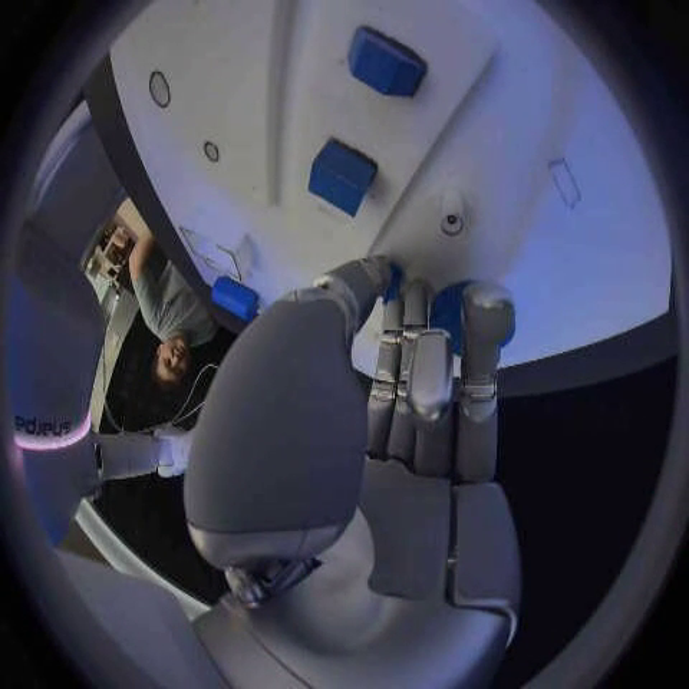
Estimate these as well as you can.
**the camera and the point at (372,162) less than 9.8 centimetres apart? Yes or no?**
yes

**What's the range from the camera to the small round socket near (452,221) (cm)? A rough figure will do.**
approx. 7 centimetres

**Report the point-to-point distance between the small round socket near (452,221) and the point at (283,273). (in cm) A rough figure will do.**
approx. 15 centimetres

